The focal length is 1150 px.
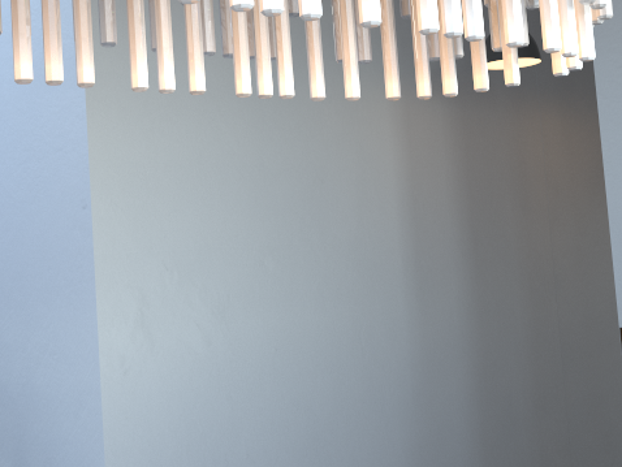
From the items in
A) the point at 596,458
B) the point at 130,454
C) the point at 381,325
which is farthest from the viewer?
the point at 596,458

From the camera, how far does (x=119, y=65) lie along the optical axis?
4.52 metres

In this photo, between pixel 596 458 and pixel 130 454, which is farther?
pixel 596 458

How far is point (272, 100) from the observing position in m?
5.17

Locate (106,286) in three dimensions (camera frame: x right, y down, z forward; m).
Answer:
(-0.78, 0.20, 4.40)

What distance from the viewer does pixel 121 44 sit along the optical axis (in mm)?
4534

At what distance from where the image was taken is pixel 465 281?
244 inches

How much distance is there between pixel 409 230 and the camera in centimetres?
585

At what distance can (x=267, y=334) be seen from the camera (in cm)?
503

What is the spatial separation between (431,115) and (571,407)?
2.07 meters

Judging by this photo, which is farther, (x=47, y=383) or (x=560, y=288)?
(x=560, y=288)

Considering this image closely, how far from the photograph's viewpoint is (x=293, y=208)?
17.1 ft

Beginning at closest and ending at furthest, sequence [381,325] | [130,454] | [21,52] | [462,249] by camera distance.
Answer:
1. [21,52]
2. [130,454]
3. [381,325]
4. [462,249]

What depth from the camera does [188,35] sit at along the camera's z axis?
2.77ft

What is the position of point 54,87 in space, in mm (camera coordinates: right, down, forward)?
(-1009, -573, 4517)

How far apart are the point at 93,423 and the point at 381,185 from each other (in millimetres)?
2001

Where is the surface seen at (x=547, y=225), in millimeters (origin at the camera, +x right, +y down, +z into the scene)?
(1411, -48, 6877)

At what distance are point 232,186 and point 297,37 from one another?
0.85m

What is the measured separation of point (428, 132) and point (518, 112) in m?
0.94

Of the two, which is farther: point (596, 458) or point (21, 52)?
point (596, 458)

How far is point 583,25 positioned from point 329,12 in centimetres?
479

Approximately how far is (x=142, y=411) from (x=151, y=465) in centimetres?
21

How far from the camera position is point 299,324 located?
205 inches
